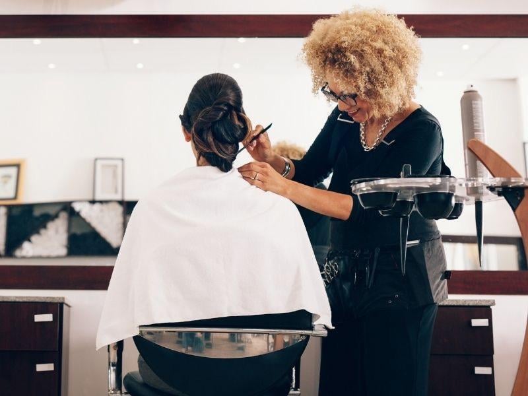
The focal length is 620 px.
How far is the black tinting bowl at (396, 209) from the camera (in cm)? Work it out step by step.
Opposite edges: (379, 210), (412, 210)
True size ≈ 7.2 cm
Apparent size = 412 − 379 = 33 px
Depth = focal length × true size ÷ apparent size = 620 × 7.2 ÷ 33 = 135.3 cm
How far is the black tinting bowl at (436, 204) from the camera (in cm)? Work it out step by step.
Opposite edges: (415, 206), (454, 206)
True size ≈ 7.6 cm
Apparent size = 454 − 415 = 39 px
Depth = focal length × true size ÷ apparent size = 620 × 7.6 ÷ 39 = 120.8 cm
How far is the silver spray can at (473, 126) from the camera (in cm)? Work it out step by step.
Opposite edges: (470, 86), (476, 178)
True size ≈ 22.4 cm
Apparent size = √((476 − 470)² + (178 − 86)²) = 92 px
Depth = focal length × true size ÷ apparent size = 620 × 22.4 ÷ 92 = 151.0 cm
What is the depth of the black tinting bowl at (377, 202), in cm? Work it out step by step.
Opposite edges: (357, 198), (397, 197)
True size ≈ 7.9 cm
Apparent size = √((397 − 357)² + (198 − 197)²) = 40 px
Depth = focal length × true size ÷ apparent size = 620 × 7.9 ÷ 40 = 122.5 cm
